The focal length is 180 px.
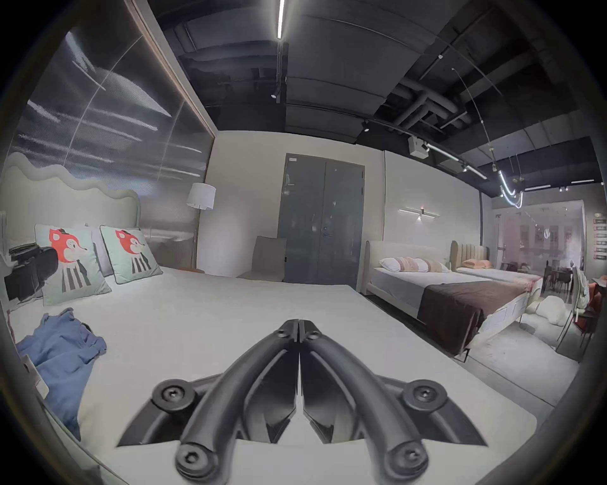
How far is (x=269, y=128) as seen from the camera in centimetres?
282.0

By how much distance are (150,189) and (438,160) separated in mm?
5318

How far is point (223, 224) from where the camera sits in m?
2.73

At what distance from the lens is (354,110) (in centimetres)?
207.1

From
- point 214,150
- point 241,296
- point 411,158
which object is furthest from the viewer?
point 411,158

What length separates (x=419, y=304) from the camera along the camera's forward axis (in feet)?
5.06

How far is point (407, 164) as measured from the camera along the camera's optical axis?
3135 millimetres

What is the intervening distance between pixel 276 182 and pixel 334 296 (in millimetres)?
2317

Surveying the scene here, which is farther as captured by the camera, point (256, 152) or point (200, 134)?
point (256, 152)

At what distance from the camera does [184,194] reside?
2.14 meters

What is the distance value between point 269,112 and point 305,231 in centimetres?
241.7

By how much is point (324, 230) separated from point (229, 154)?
84.51 inches

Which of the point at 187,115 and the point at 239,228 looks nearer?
the point at 187,115

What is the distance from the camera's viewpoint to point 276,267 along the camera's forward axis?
6.496 feet

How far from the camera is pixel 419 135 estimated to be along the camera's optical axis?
2263 millimetres

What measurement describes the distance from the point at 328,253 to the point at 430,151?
359.3cm

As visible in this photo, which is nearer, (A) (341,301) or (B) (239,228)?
(A) (341,301)

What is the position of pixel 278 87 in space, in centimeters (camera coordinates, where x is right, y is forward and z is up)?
(-30.6, 162.1, 188.2)

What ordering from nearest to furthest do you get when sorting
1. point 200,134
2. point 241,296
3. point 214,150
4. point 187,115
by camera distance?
point 241,296
point 187,115
point 200,134
point 214,150

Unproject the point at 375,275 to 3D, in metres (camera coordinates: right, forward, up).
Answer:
(1.135, 2.657, -0.504)

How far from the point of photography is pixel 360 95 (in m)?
1.73

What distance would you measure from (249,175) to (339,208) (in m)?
1.63

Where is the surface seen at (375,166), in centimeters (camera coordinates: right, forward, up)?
(136.9, 307.1, 147.7)
